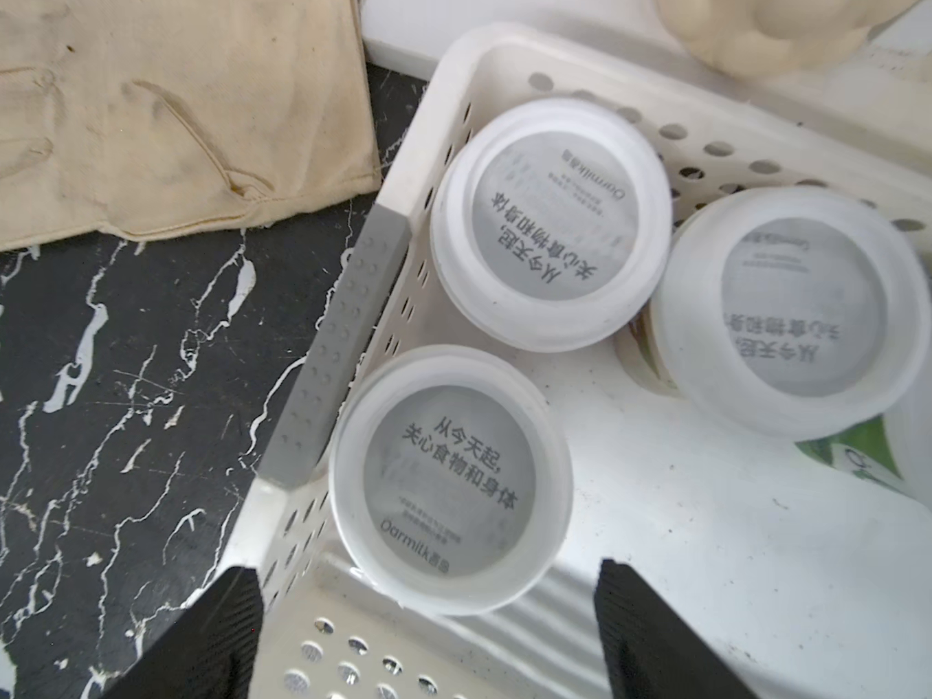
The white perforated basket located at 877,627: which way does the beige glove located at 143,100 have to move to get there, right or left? Right
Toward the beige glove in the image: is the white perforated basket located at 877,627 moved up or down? Up
